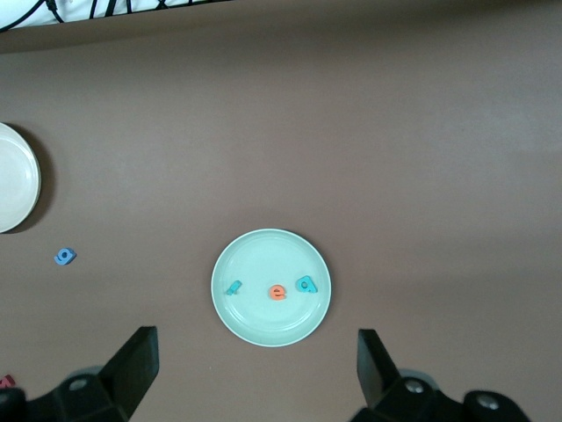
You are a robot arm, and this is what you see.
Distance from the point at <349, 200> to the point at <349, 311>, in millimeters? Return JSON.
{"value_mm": 188}
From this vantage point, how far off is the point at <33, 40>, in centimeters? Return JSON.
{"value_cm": 58.9}
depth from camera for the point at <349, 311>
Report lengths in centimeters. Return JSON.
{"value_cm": 57.5}
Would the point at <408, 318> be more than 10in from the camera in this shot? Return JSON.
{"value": true}
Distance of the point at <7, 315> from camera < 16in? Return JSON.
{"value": false}
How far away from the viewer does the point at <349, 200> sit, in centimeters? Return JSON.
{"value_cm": 56.3}
